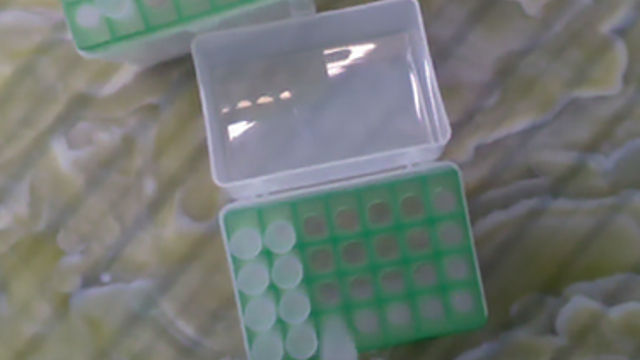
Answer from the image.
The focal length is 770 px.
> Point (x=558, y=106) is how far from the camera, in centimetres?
51.9 centimetres
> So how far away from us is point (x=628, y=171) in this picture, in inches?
20.6 inches
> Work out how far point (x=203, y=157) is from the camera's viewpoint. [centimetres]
51.7 centimetres
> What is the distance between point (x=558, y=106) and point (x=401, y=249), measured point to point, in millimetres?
198 millimetres
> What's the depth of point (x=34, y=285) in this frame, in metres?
0.521 metres
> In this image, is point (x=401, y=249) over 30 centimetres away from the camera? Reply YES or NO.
YES
